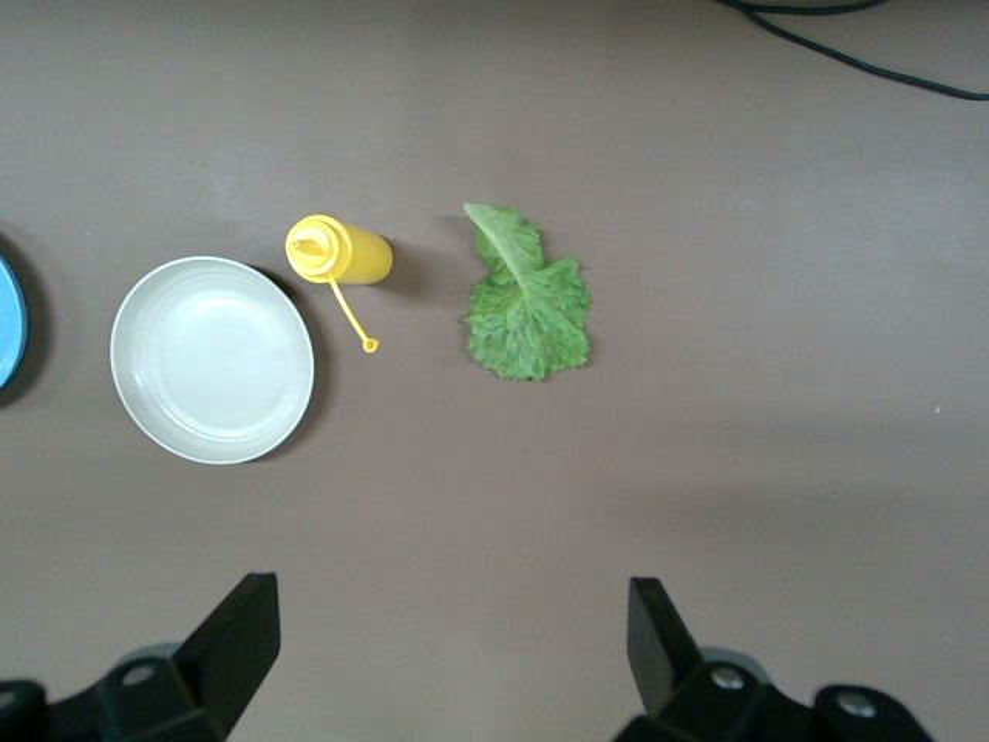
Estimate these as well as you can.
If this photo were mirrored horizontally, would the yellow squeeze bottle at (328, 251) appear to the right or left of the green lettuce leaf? Right.
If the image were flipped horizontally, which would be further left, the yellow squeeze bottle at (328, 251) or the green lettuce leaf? The green lettuce leaf.
